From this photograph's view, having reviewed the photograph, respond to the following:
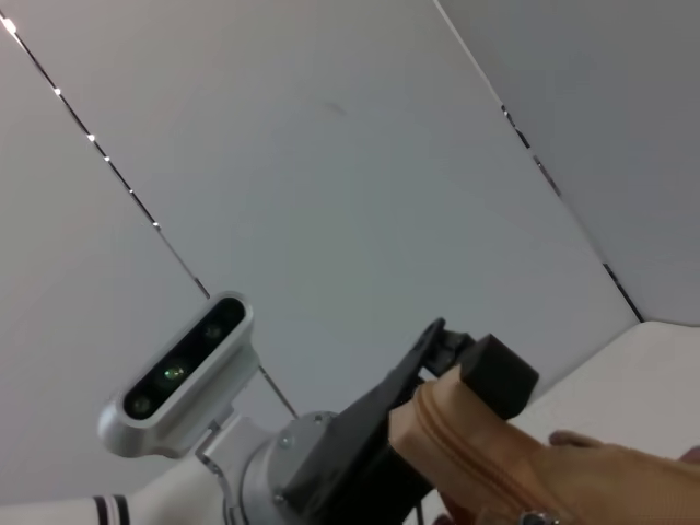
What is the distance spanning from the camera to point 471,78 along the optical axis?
2.637 ft

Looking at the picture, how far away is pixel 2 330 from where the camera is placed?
0.713m

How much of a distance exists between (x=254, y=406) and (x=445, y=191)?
34.1cm

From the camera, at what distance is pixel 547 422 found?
736mm

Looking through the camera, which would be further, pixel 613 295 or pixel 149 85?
pixel 613 295

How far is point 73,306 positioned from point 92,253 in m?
0.061

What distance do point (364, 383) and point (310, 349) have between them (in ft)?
0.258

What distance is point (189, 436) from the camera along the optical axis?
361mm

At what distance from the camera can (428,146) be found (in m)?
0.797

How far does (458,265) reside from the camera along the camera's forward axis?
81.1 centimetres

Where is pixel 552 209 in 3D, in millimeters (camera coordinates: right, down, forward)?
(245, -68, 832)

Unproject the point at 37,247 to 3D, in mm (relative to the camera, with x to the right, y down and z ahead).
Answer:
(-343, -18, 718)

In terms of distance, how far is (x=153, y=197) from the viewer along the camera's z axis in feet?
2.425

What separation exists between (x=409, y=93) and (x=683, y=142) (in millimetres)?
311

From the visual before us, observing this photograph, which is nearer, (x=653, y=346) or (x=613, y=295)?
(x=653, y=346)

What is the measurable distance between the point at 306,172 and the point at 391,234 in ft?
0.408

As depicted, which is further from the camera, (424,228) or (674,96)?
(424,228)

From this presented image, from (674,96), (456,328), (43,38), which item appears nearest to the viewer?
(674,96)

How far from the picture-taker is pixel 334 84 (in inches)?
30.40

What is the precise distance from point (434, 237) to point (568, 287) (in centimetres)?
18.6

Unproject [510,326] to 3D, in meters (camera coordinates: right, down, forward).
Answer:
(0.190, 0.078, 0.826)

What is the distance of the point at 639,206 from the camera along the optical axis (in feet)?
2.333

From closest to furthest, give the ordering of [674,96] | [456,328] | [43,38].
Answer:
1. [674,96]
2. [43,38]
3. [456,328]
